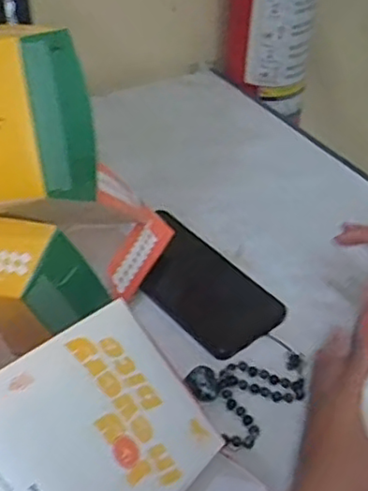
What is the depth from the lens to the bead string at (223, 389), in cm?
46.3
